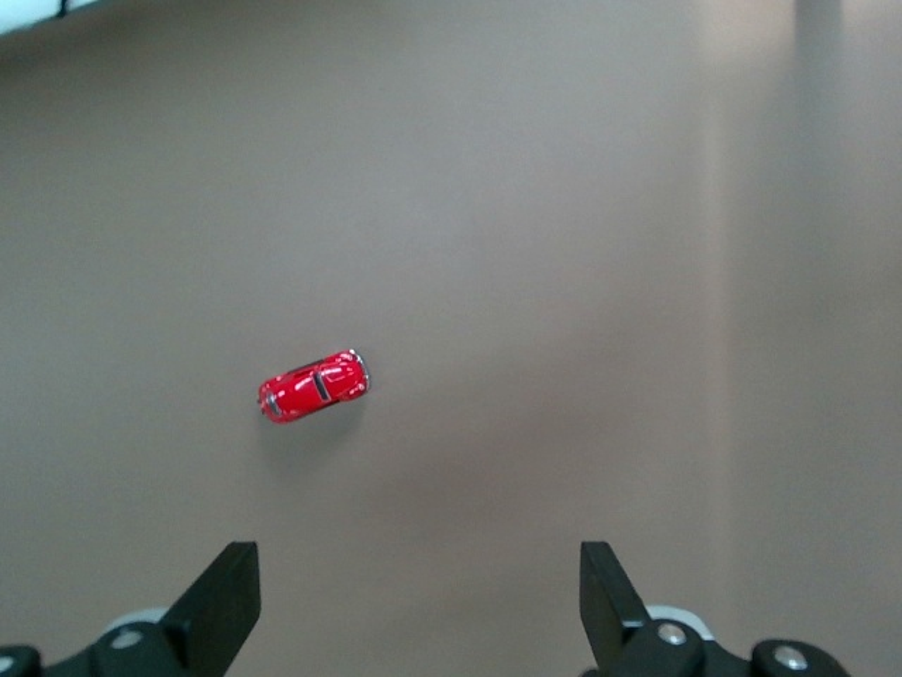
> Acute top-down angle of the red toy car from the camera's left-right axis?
around 20°
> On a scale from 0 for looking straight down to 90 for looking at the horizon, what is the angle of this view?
around 6°
